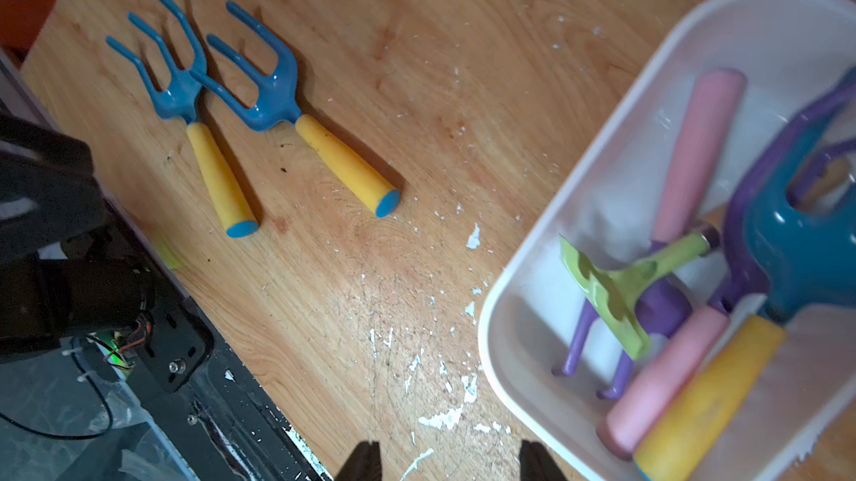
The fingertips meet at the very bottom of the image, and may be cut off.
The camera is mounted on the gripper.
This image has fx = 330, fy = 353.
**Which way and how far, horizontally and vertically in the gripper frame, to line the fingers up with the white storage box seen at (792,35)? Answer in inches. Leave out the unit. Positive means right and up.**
7, 5

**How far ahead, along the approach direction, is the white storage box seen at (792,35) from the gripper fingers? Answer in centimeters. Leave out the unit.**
15

